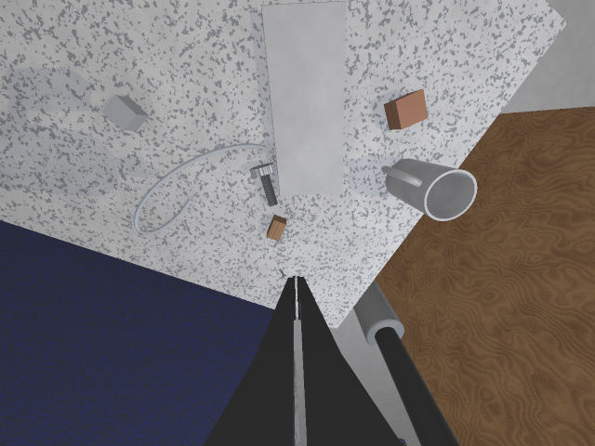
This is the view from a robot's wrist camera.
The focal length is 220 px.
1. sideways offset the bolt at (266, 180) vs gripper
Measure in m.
0.042 to the left
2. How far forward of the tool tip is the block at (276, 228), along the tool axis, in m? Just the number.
0.239
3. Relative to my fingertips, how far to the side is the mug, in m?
0.219 to the right
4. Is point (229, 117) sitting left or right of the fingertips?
left
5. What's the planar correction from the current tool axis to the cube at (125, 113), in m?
0.219 to the left, 0.107 up
